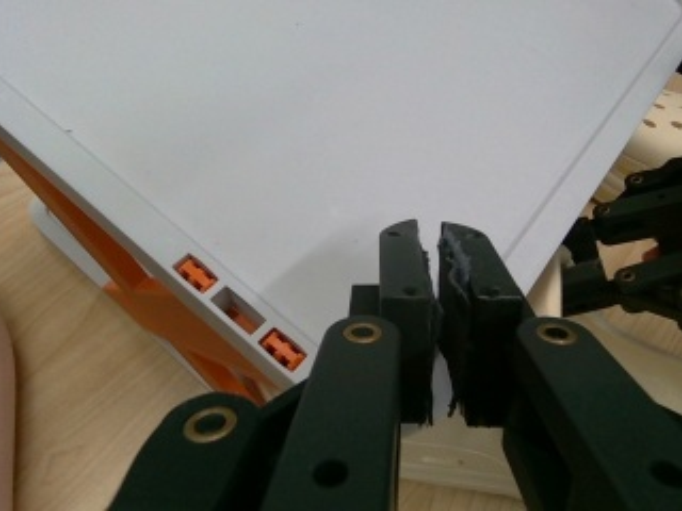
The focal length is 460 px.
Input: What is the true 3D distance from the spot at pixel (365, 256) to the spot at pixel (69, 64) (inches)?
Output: ~4 in
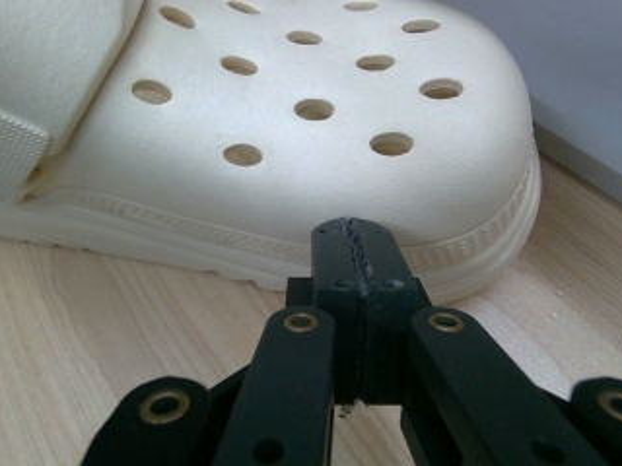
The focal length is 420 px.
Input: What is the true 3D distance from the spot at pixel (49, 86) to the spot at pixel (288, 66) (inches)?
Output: ~3 in
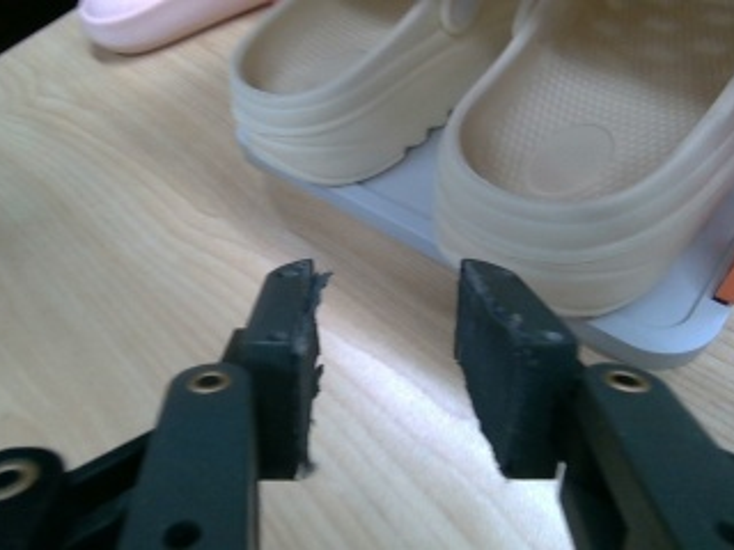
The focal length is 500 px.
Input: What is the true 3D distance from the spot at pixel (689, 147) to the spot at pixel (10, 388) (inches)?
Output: ~11 in
